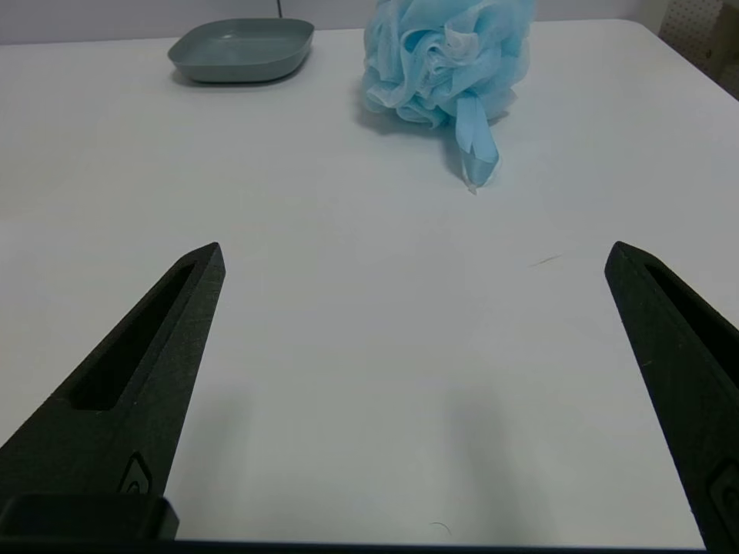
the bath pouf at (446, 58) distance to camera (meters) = 0.330
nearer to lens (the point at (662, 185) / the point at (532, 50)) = point at (662, 185)
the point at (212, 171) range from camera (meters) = 0.358
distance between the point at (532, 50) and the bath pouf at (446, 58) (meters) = 0.224
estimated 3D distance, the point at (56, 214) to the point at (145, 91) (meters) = 0.194
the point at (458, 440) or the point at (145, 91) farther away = point at (145, 91)
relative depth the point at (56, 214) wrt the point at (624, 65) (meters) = -0.141
